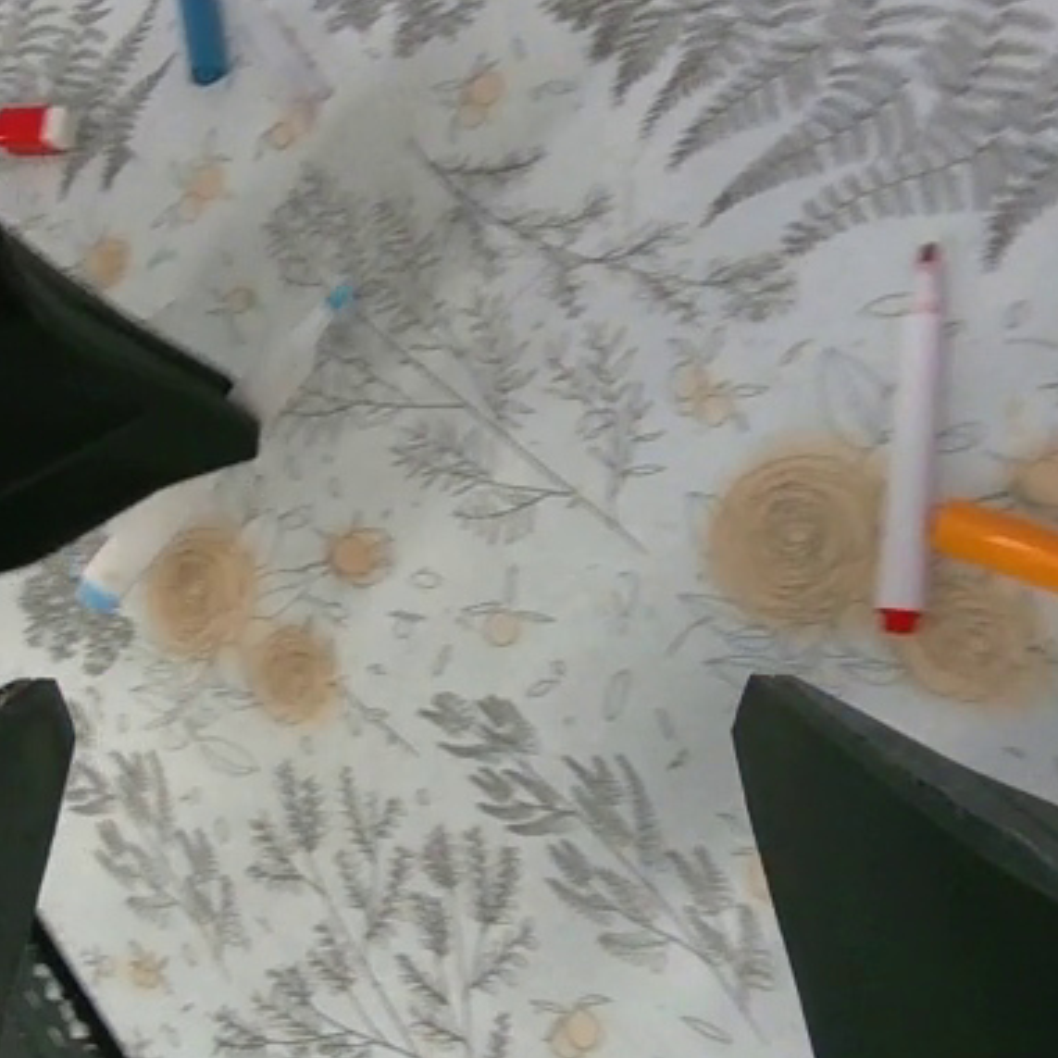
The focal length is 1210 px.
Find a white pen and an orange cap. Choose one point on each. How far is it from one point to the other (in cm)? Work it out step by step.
White pen: at (901, 595), depth ~ 25.8 cm
Orange cap: at (1006, 542), depth ~ 25.1 cm
Offset across the image ~ 2.2 cm
Depth offset = 25.8 - 25.1 = 0.7 cm
Total distance = sqrt(offset across the image**2 + depth offset**2) = sqrt(2.2**2 + 0.7**2) = 2.3 cm
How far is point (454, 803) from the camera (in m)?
0.31
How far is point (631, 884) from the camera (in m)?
0.29
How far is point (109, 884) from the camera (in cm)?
35.6
